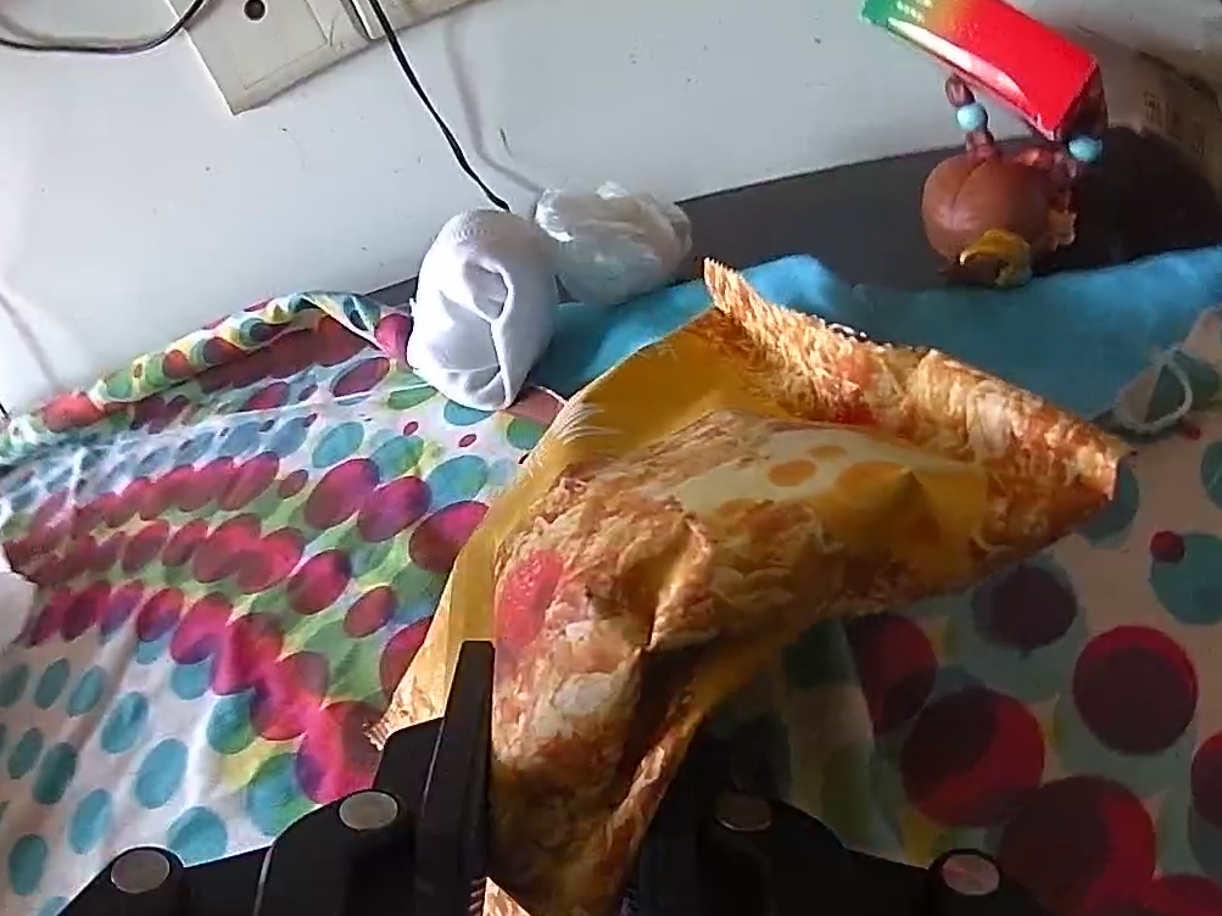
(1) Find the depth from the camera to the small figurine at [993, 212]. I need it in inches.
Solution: 7.2 inches
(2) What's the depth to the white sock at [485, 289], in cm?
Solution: 22.4 centimeters
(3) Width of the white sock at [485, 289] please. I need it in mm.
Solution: 46 millimeters
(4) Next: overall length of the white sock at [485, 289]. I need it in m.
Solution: 0.065 meters
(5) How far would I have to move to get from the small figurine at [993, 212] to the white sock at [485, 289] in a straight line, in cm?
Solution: 15.7 centimeters
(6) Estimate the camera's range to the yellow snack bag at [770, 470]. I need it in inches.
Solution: 3.5 inches
